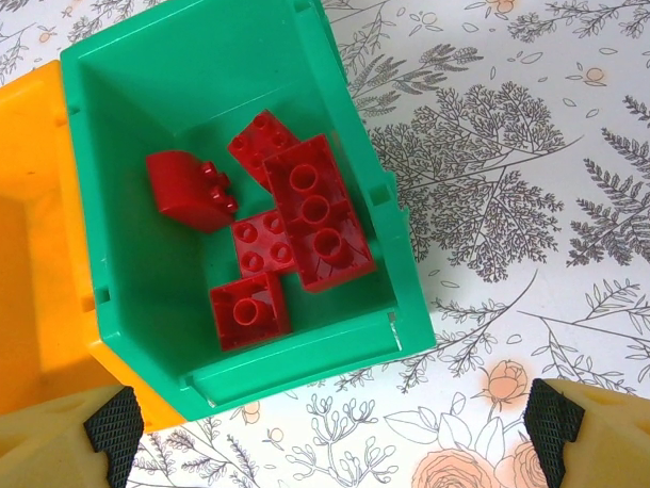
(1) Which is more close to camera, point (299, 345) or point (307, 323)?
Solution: Point (299, 345).
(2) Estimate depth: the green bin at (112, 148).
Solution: 19.4 cm.
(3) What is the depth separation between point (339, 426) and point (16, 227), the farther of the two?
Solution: 6.5 cm.
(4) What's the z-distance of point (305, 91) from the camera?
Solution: 24.7 cm.
